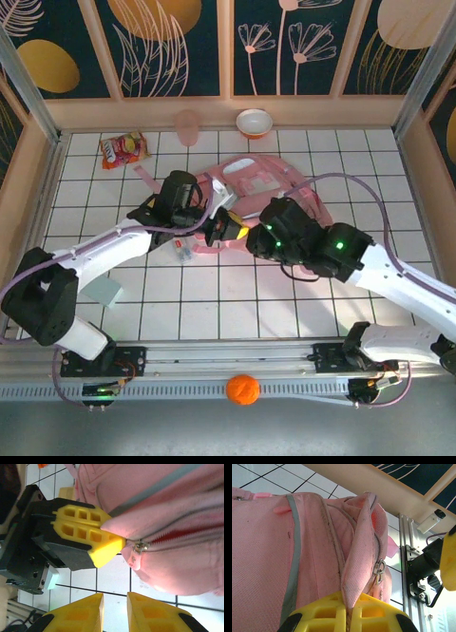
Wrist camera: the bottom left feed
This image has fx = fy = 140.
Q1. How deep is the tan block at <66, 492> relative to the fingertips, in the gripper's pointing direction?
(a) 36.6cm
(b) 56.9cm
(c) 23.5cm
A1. (a) 36.6cm

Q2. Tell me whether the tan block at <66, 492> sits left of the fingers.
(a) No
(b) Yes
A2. (b) Yes

